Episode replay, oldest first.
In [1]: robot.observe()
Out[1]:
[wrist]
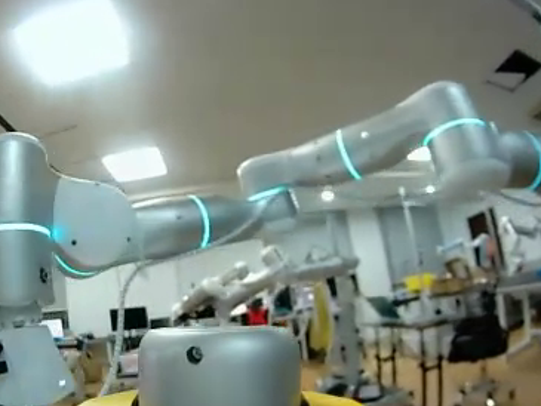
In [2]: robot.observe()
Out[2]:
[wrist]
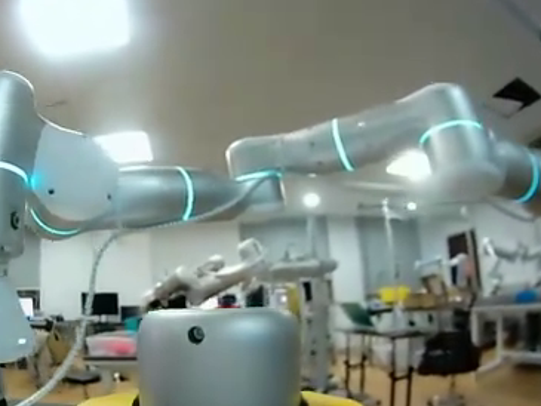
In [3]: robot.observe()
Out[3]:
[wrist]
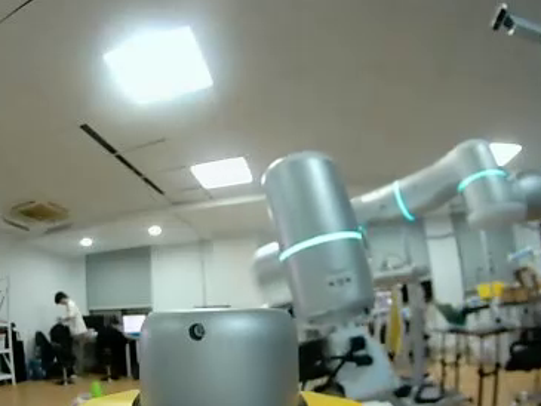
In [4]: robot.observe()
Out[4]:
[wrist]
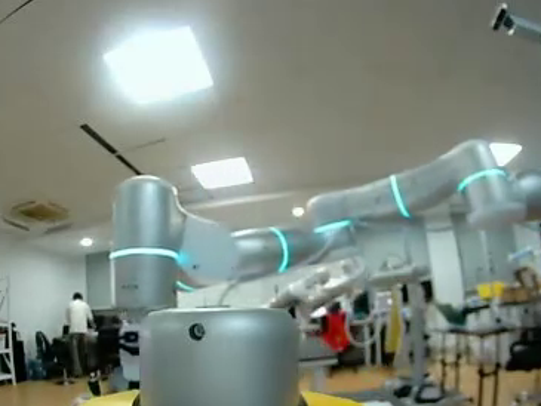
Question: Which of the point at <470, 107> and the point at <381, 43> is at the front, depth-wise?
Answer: The point at <381, 43>

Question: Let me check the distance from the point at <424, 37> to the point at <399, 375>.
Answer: Approximately 2.54 m

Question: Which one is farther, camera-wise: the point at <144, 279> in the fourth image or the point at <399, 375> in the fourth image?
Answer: The point at <399, 375> in the fourth image

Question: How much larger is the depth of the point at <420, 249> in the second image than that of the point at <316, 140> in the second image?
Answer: Approximately 4.47 m

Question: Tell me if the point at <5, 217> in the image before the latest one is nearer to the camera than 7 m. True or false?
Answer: True

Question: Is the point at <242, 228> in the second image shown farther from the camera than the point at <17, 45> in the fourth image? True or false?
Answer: True

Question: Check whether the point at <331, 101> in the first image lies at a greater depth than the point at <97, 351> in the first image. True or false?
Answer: False

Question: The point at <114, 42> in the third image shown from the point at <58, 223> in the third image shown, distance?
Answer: Approximately 3.59 m

